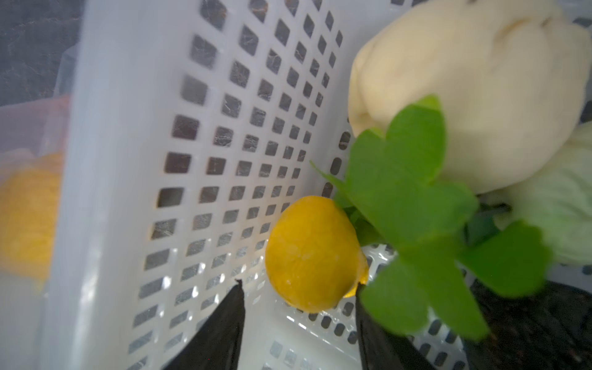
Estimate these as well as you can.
How much space is there between your fingertips and the yellow lemon (millimetres)? Digits only.
23
How much space is there between your fingertips and the cream cabbage (millimetres)? Digits only.
95
